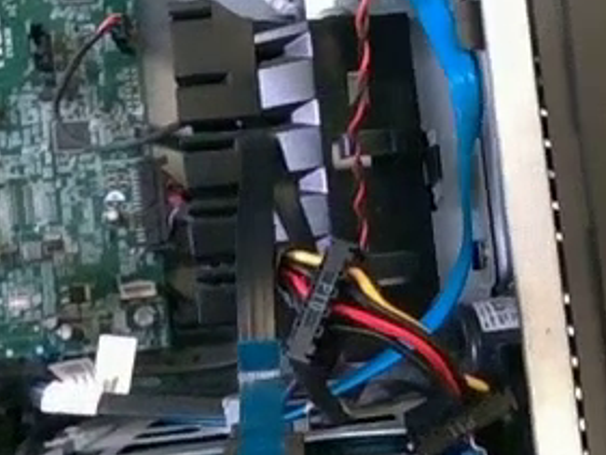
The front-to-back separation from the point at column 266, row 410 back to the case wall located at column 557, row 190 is 4 cm.
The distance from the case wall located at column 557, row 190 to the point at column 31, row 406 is 18 cm.
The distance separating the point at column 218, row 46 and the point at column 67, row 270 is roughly 12 cm.
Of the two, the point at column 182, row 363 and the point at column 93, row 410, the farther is the point at column 182, row 363.
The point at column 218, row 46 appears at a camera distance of 27 cm.
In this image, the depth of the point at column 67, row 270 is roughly 34 cm.
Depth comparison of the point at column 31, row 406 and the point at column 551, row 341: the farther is the point at column 31, row 406.
